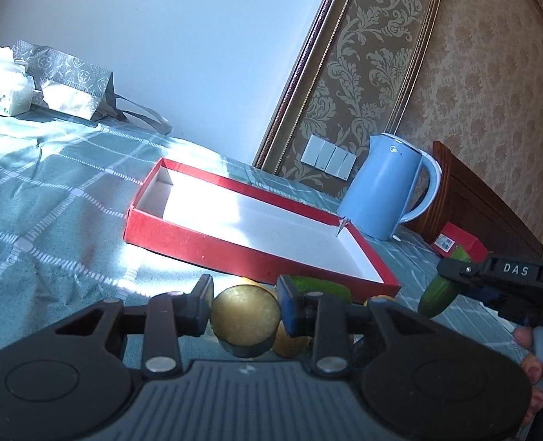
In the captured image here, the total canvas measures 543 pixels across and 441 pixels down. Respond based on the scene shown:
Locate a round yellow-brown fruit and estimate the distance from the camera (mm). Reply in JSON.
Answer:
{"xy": [245, 313], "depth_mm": 117}

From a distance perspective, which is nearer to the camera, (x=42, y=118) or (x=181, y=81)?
(x=42, y=118)

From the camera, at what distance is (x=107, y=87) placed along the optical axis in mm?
492

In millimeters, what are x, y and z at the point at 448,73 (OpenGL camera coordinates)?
(723, 570, -903)

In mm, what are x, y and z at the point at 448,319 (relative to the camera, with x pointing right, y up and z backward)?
(286, -159, -385)

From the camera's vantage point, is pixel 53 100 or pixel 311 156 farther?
pixel 311 156

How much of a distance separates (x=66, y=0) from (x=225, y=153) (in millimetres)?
780

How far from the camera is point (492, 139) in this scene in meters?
1.079

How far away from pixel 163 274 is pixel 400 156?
566 millimetres

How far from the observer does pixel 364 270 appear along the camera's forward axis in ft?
1.309

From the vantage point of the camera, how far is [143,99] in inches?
29.73

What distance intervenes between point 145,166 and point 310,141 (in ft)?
1.801

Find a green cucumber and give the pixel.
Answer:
[318,287]

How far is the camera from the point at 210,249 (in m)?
0.246

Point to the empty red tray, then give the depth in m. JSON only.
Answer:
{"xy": [186, 235], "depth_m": 0.236}

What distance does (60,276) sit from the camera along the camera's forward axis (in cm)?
15.8

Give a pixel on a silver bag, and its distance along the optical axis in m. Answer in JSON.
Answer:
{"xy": [67, 78], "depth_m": 0.448}

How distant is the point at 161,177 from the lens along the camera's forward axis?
1.268 feet

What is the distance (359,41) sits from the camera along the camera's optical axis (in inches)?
29.65

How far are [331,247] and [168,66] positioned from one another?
2.275 ft

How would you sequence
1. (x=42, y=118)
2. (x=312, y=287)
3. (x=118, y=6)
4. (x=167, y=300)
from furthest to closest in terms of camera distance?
(x=118, y=6) → (x=42, y=118) → (x=312, y=287) → (x=167, y=300)
